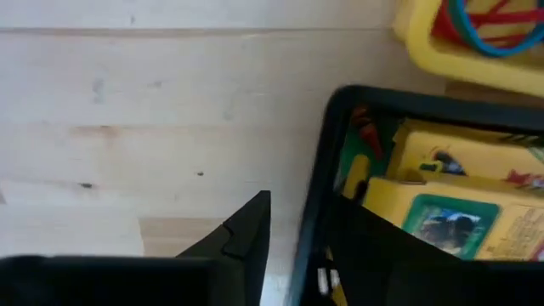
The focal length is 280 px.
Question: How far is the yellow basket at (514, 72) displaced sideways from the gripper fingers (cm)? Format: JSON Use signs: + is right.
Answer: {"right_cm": 4.6}

